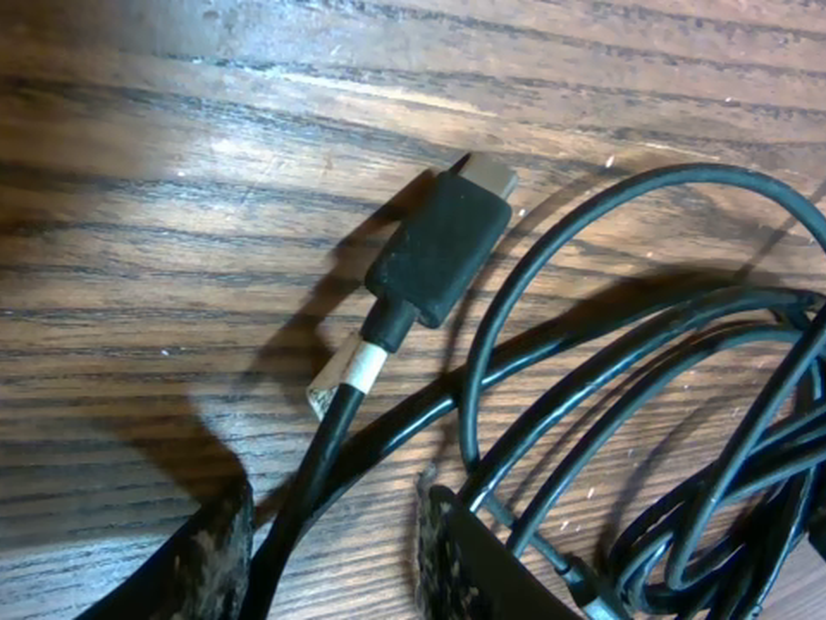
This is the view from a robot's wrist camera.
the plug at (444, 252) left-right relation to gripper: Right.
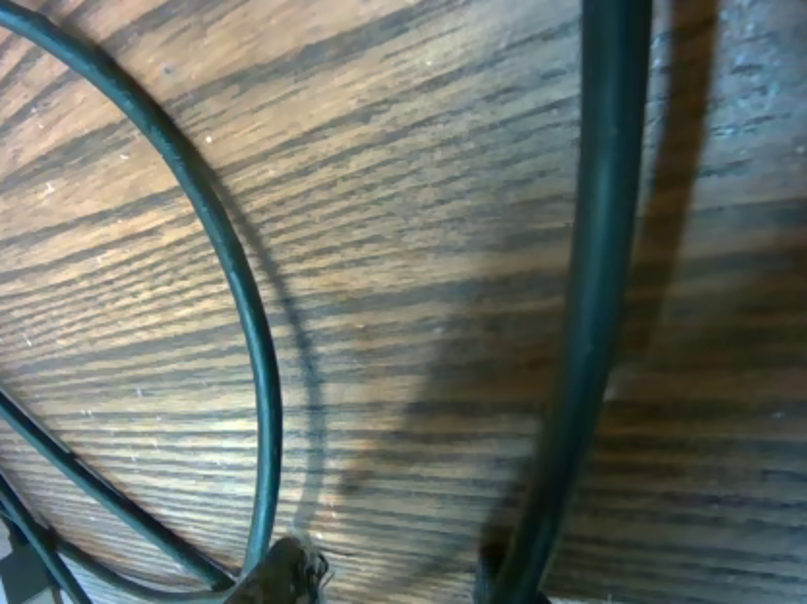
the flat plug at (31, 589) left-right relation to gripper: Left.
